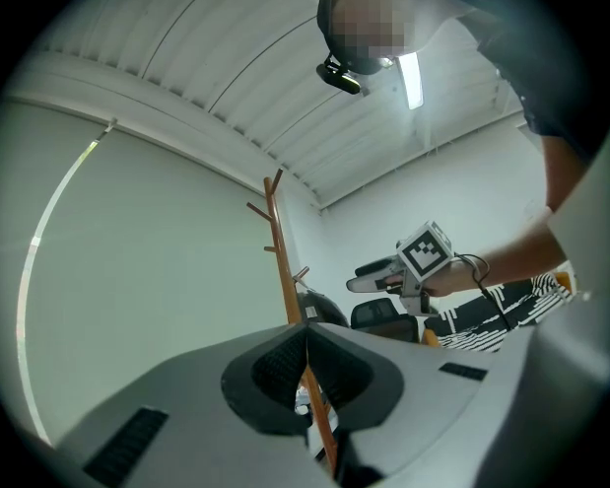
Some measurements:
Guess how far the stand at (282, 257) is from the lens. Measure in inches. Roughly 16.6 inches.
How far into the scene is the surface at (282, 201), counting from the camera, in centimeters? The surface at (282, 201) sits about 181.5 centimeters away.
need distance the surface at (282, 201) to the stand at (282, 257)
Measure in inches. Approximately 60.0 inches.
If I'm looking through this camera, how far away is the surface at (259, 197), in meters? Approximately 1.798 meters.
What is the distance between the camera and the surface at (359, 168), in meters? Depth: 2.241 meters.
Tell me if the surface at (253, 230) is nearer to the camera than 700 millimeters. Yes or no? No
